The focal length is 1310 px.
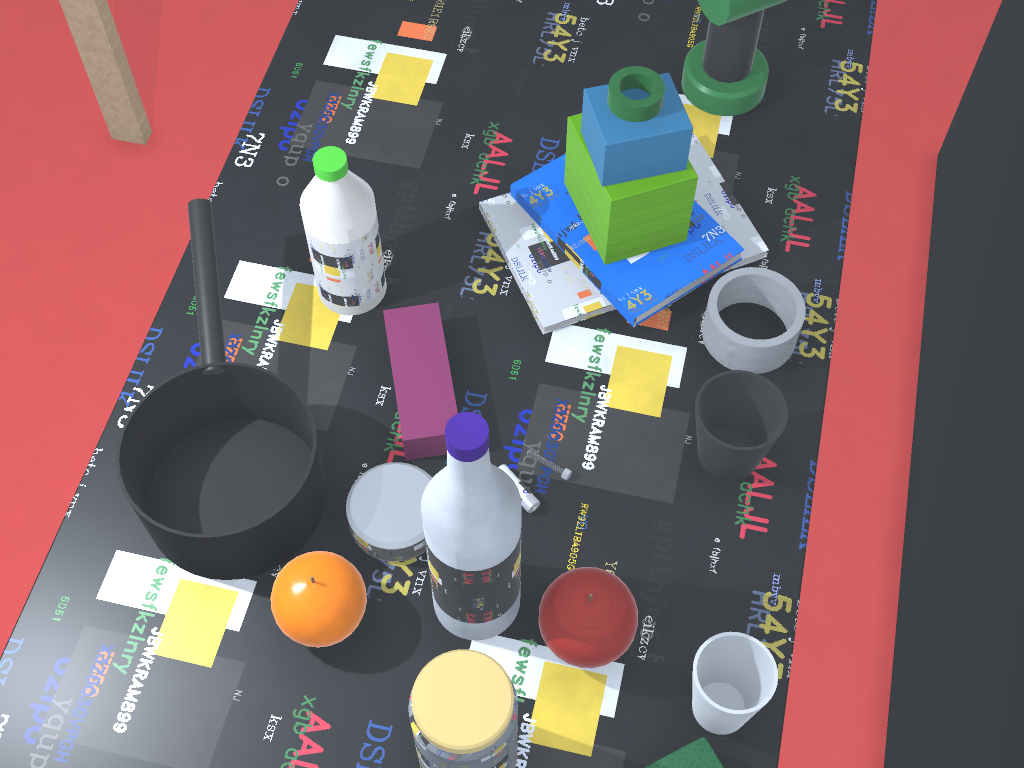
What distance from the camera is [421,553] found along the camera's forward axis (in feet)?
3.82

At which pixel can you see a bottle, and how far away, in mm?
(473, 535), 960 mm

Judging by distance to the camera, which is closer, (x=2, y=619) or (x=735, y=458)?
(x=735, y=458)

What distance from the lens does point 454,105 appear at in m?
1.45

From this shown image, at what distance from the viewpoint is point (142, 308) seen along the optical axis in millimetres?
2438

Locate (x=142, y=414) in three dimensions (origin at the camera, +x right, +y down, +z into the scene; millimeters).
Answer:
(-323, 27, 1149)

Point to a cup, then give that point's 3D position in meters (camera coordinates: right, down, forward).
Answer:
[731, 681], at (0.184, 0.249, 1.098)

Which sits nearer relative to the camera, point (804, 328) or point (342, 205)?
point (342, 205)

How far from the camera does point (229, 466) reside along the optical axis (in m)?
1.21

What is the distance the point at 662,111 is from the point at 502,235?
0.23 metres

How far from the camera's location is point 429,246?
134.7 cm

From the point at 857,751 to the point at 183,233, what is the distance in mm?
1531

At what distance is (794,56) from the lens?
148.6 cm

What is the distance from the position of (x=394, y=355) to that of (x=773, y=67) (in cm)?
57.6

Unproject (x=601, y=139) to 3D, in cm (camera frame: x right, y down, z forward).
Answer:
(8.1, -22.0, 118.3)

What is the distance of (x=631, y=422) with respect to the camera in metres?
1.24

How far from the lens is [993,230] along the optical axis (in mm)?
1989

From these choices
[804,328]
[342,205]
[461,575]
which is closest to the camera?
[461,575]

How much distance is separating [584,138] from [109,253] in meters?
1.51
